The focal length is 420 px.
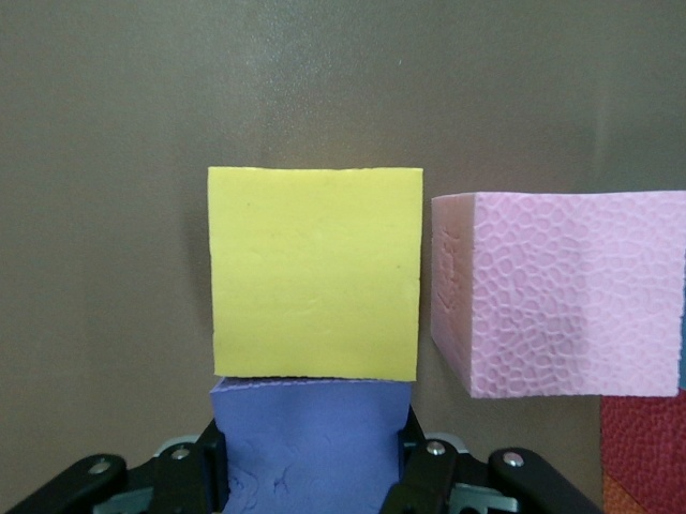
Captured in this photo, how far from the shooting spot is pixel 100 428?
18.7 cm

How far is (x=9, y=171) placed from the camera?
17.3 centimetres

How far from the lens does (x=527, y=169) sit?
171 millimetres

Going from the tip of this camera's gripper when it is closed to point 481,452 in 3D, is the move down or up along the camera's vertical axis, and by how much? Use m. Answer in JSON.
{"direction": "down", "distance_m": 0.028}

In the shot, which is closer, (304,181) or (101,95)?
(304,181)

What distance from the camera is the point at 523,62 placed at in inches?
6.52

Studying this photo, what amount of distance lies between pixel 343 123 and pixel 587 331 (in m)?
0.116

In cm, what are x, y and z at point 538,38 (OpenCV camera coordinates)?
(7.7, -8.8, 16.4)

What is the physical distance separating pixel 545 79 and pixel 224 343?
0.518ft

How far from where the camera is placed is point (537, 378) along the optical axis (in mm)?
117

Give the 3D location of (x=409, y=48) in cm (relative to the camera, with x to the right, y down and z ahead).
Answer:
(2.6, -8.4, 16.6)

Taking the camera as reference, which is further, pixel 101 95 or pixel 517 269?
pixel 101 95

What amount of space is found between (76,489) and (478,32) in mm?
198

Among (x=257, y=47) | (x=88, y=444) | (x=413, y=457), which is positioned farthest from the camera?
(x=88, y=444)

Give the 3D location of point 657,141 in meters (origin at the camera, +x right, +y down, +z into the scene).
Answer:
(0.128, -0.048, 0.169)

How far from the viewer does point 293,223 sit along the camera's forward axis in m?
0.115

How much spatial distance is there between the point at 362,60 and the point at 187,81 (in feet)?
0.237

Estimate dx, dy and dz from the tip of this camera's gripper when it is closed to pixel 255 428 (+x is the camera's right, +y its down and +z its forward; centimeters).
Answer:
(-1.7, -0.8, -3.8)

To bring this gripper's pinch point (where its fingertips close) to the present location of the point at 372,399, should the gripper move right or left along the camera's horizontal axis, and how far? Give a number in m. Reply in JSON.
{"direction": "right", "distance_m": 0.019}

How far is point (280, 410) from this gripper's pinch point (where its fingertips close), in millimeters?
42

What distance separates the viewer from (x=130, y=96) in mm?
169

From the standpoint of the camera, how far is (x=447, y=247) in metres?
0.147

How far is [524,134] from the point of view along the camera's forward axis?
0.555 feet

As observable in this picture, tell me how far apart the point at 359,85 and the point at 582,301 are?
4.53 inches

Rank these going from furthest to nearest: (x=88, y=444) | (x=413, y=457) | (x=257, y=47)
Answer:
1. (x=88, y=444)
2. (x=257, y=47)
3. (x=413, y=457)

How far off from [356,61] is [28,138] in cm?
14.0
